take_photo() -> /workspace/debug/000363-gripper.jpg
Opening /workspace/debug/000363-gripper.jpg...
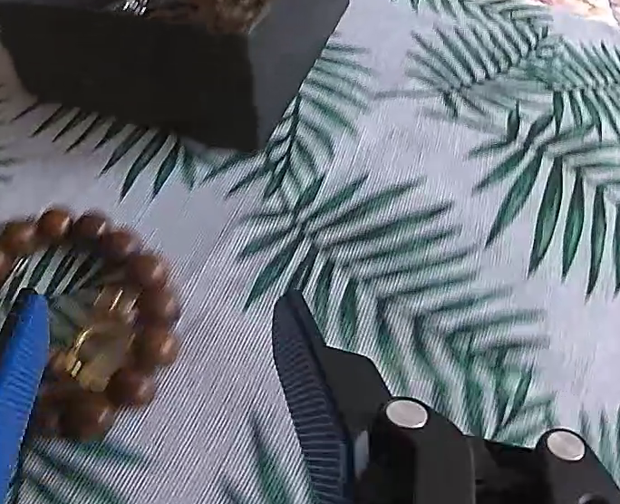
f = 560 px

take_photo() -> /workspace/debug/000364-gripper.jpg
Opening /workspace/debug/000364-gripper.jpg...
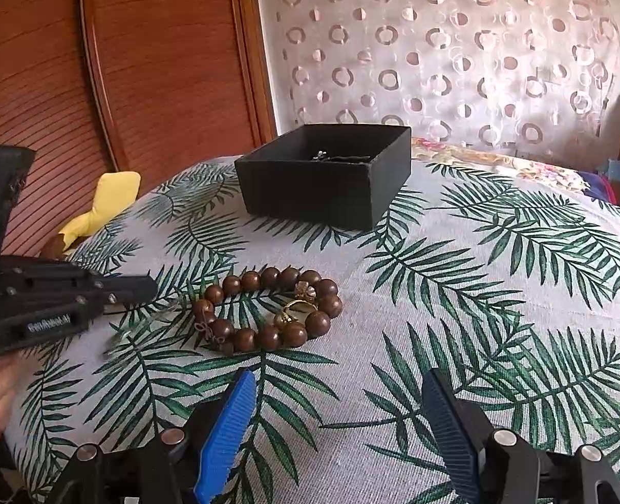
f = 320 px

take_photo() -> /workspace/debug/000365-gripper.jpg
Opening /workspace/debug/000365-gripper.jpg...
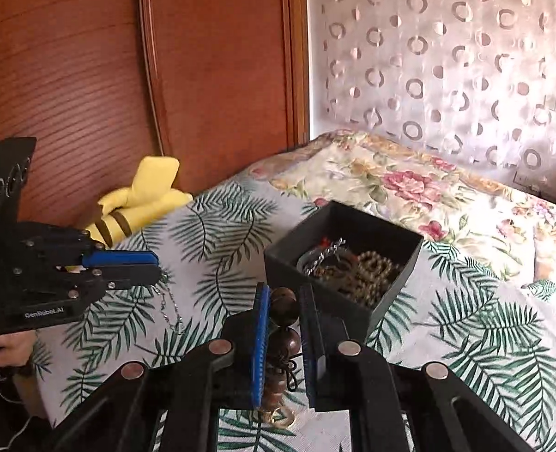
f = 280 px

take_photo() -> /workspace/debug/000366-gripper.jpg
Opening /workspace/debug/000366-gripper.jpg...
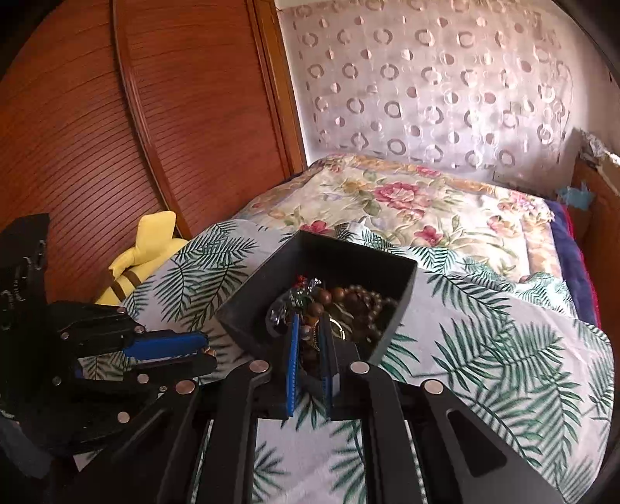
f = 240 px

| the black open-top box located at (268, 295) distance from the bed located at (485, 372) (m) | 0.221 |
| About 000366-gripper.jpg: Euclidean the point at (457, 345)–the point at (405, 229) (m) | 0.647 |
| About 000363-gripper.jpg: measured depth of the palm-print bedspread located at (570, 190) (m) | 0.204 |
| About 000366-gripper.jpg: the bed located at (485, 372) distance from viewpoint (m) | 0.148 |
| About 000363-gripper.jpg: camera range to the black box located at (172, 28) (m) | 0.175 |
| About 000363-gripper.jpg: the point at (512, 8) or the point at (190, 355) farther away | point at (512, 8) |
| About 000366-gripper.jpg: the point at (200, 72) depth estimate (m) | 0.671 |
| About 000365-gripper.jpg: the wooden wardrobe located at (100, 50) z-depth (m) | 0.615 |
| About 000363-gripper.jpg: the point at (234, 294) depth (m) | 0.176 |
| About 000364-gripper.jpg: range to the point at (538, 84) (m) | 1.348 |
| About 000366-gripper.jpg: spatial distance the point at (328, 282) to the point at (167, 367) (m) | 0.180 |
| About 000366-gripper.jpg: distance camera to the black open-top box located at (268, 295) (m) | 0.234 |
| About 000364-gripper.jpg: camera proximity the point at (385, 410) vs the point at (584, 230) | point at (385, 410) |
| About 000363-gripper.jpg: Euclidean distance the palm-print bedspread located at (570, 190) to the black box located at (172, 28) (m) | 0.163 |
